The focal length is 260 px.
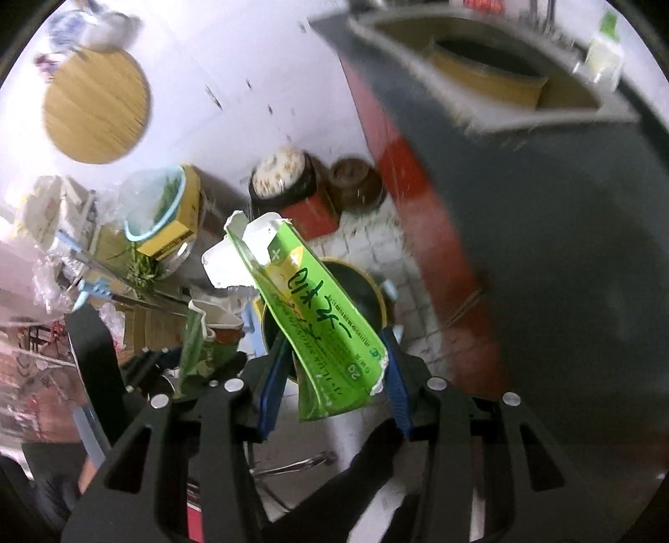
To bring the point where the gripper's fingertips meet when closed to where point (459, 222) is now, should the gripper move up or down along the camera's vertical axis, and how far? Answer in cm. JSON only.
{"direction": "up", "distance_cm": 7.4}

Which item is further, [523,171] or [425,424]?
[523,171]

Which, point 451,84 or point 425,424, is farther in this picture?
point 451,84

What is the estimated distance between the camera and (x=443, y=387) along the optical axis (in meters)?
0.073

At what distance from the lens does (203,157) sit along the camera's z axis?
0.841 metres

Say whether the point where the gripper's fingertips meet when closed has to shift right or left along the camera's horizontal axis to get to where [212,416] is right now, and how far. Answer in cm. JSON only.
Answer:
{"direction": "left", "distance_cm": 3.6}

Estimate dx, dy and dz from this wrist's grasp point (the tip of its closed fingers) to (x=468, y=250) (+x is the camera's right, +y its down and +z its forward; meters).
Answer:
(0.093, -0.053, 0.035)

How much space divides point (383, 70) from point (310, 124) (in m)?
0.683

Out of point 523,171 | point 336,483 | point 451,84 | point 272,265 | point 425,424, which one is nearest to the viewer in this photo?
point 425,424

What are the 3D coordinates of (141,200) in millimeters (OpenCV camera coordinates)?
(-614, -232, 610)

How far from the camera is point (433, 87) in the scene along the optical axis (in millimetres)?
215

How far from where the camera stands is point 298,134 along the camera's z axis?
0.880 metres

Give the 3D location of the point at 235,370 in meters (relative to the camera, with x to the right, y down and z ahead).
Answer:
(-0.088, 0.084, 0.199)

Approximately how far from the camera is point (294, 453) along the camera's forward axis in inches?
33.08

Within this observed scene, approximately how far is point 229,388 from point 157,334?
4.479 ft

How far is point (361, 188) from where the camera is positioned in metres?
0.918

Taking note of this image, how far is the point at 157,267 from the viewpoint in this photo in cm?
80.5

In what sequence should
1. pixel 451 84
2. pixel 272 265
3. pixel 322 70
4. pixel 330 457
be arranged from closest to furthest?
1. pixel 272 265
2. pixel 451 84
3. pixel 322 70
4. pixel 330 457

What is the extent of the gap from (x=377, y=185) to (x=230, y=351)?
34.99 inches

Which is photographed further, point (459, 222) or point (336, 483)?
point (336, 483)

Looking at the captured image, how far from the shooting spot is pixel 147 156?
0.718 metres

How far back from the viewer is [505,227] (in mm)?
159

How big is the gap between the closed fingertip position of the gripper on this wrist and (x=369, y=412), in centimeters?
84.5

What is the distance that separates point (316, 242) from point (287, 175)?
1.172 feet

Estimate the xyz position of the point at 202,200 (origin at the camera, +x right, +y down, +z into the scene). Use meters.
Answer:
(-0.504, -0.276, 0.841)

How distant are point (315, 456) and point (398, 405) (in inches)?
36.88

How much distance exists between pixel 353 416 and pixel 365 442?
0.365ft
